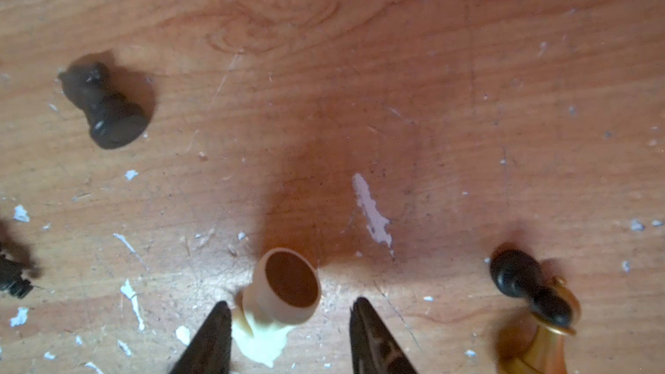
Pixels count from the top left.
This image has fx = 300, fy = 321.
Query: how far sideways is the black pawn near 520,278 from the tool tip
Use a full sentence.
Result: In the left-right direction, the black pawn near 520,278 is displaced from the claw by 3.0 inches right.
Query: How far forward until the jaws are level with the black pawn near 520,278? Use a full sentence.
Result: Moving straight along its axis, the tool tip reaches the level of the black pawn near 520,278 after 0.4 inches.
